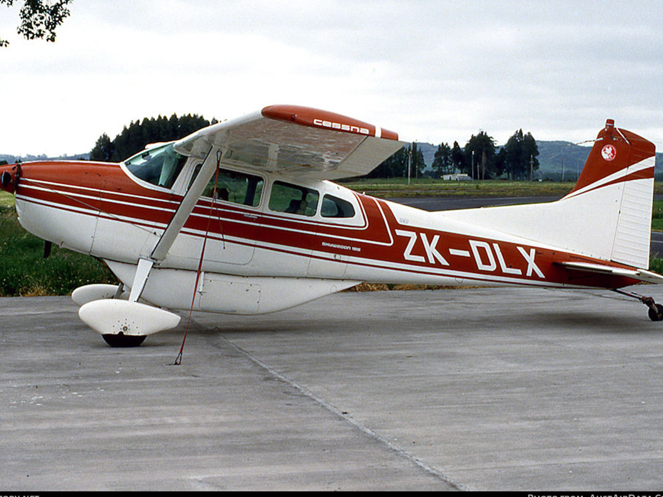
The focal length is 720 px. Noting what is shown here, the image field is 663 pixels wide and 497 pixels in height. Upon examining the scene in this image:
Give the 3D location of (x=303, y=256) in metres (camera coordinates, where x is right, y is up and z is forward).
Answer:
(-0.37, -0.10, 9.27)

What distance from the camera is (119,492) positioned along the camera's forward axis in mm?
3865

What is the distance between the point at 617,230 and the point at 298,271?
470 centimetres

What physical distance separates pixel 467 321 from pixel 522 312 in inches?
51.1

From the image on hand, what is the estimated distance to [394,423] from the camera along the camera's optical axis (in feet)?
17.3

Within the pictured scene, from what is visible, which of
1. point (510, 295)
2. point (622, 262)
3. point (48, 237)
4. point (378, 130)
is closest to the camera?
point (378, 130)

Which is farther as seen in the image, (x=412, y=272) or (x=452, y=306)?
(x=452, y=306)

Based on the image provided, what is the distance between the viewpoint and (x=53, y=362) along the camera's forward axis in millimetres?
7261

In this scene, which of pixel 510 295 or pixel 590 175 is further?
pixel 510 295

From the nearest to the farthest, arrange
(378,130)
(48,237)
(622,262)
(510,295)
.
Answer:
(378,130) < (48,237) < (622,262) < (510,295)

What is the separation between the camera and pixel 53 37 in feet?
60.3

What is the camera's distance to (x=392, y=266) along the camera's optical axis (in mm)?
9681

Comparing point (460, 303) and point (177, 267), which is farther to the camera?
point (460, 303)

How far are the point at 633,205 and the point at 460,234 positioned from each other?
8.77 ft

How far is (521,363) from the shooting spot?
7.48 meters

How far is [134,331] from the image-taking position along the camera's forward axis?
7.88 m

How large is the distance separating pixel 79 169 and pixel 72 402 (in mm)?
3751

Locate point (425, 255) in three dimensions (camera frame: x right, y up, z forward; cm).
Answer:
(127, -9, 976)

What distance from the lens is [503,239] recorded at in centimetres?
1005

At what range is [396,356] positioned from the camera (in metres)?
7.78

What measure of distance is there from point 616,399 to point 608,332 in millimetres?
3542

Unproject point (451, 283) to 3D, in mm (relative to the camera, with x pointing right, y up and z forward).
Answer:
(1677, -488, 9995)

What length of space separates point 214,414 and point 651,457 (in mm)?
3072
